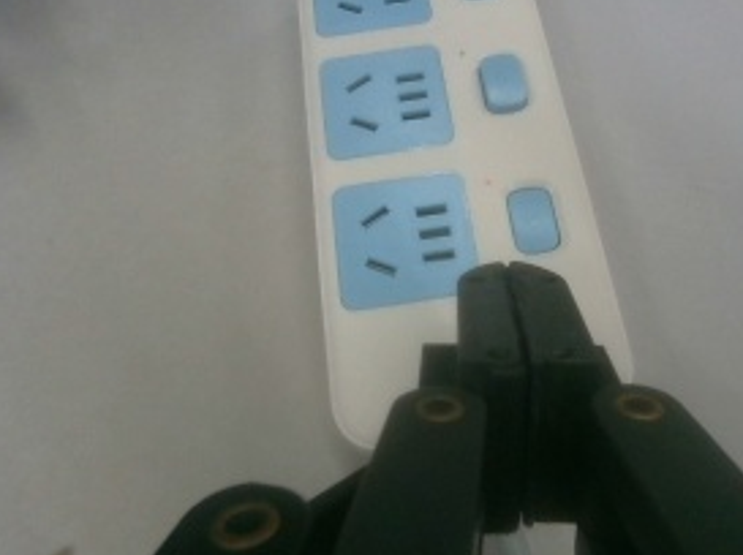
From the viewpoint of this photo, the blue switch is 15.0 centimeters away.
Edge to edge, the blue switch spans 1.1 centimeters.
